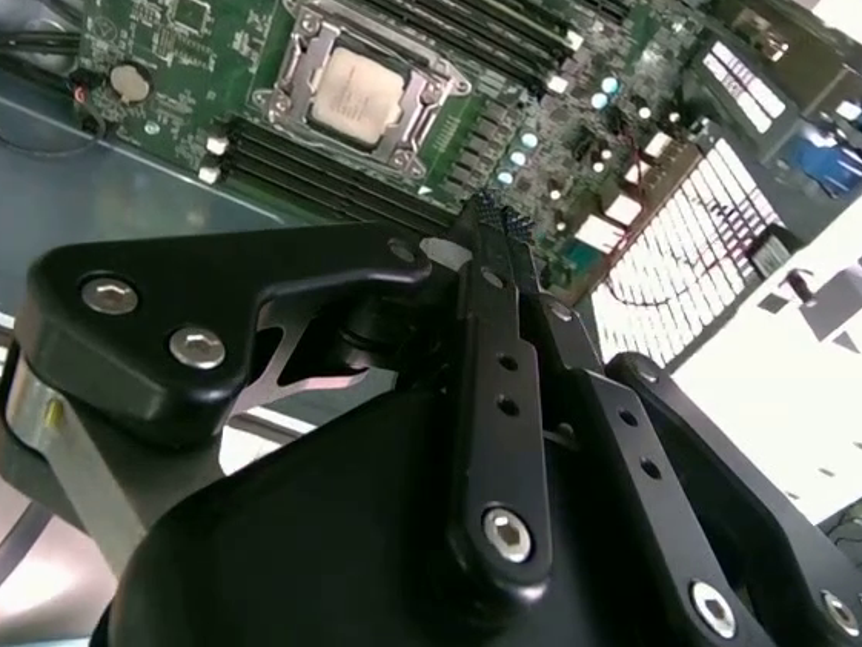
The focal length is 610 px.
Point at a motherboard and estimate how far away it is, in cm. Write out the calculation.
Pixel: (446, 56)
Edge pixels: (94, 105), (684, 105)
Size in the image = 684 - 94 = 590 px
Physical size ≈ 32.1 cm
Distance = focal length × physical size / size in the image = 610 × 32.1 / 590 = 33.2 cm
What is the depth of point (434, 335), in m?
0.112
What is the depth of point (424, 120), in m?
0.326
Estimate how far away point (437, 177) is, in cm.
35.1
